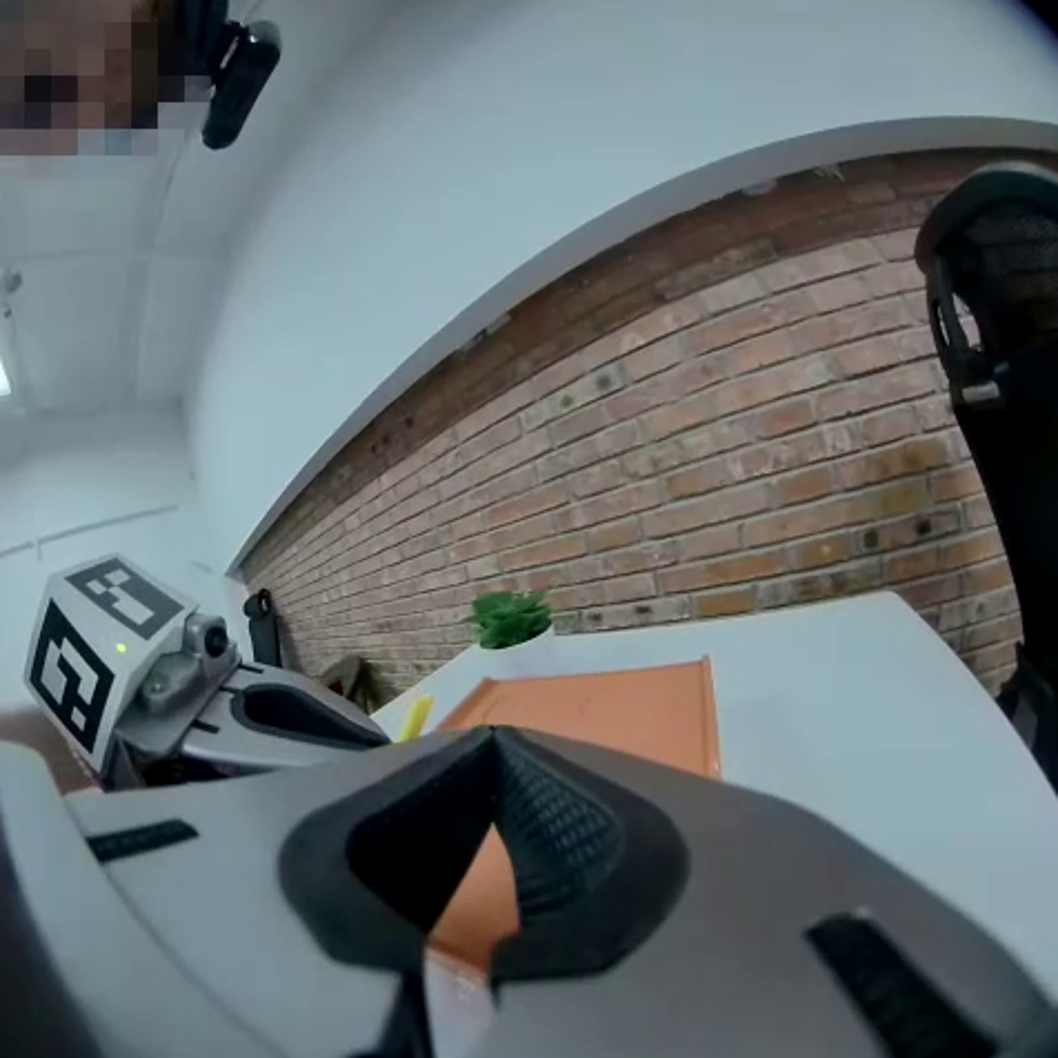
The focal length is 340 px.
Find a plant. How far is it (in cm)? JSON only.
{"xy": [505, 619], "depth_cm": 42.9}
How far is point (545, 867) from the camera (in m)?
0.069
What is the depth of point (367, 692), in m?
1.486
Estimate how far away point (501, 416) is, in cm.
76.0
